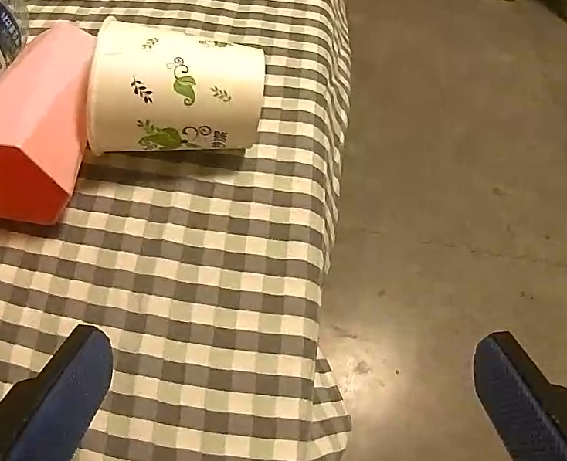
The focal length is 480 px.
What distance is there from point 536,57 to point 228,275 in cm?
133.2

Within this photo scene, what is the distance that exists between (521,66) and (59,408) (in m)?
1.366

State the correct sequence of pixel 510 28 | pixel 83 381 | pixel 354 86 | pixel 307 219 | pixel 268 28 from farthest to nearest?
pixel 510 28
pixel 354 86
pixel 268 28
pixel 307 219
pixel 83 381

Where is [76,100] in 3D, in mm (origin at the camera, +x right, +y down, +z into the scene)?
(-100, -61, 207)

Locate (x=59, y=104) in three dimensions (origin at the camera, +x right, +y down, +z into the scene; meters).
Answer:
(-0.104, -0.056, 0.197)

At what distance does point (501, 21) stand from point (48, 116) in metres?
1.437

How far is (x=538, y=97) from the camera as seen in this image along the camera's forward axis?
1093 mm

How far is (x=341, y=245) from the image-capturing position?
828mm

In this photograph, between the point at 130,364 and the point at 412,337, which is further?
the point at 412,337

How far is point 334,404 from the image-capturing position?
9.74 inches

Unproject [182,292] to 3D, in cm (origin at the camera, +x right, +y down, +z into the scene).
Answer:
(-4.6, 2.8, 21.4)

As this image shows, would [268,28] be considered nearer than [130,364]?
No

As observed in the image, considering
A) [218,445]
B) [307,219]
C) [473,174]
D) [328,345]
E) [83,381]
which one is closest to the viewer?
[83,381]

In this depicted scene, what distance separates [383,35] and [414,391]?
865 mm

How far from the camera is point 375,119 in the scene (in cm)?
98.1

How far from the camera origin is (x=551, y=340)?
0.765 m

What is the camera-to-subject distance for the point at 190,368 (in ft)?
0.648

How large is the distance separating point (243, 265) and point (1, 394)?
13.1 centimetres

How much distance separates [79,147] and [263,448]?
0.158 metres

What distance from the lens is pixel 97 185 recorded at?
0.235 m

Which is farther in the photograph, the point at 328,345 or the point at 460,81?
the point at 460,81

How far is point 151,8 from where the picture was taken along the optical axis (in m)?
0.311

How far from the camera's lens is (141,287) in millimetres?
212
